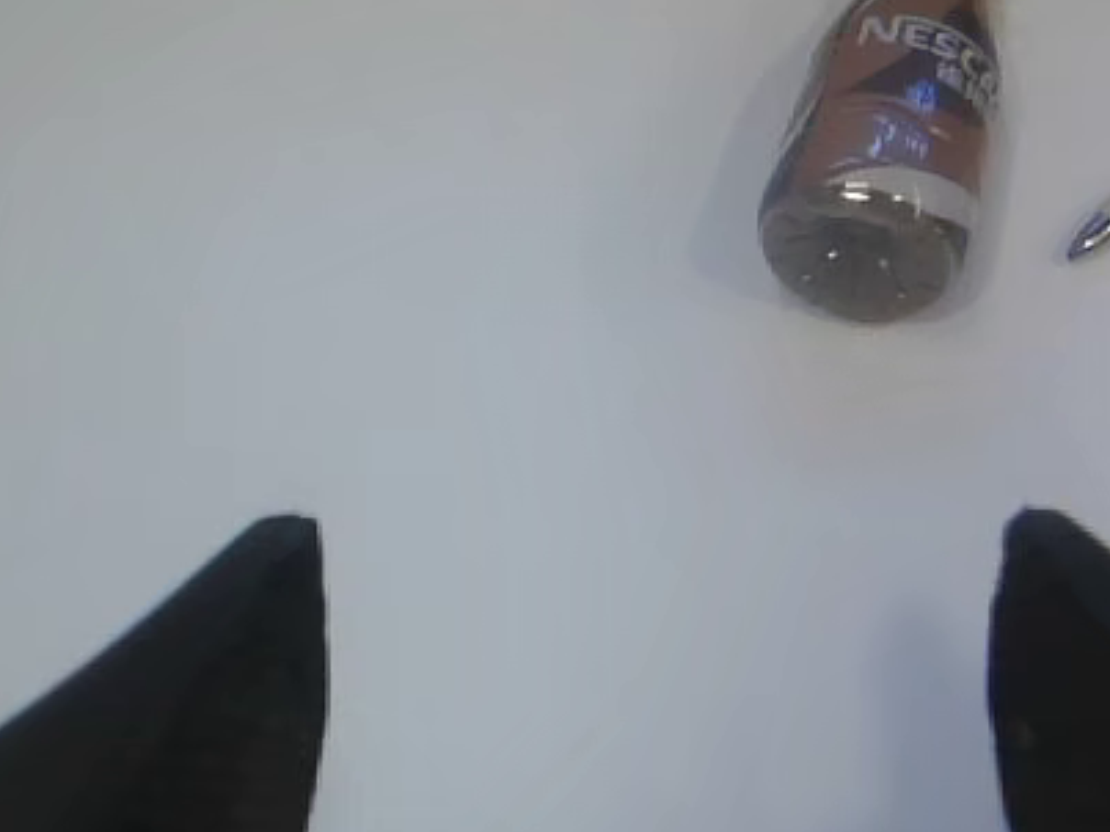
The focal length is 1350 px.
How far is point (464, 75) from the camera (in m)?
0.467
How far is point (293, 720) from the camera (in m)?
0.109
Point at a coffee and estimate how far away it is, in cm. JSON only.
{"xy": [888, 106], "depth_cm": 37.0}
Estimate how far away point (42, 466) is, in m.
0.386
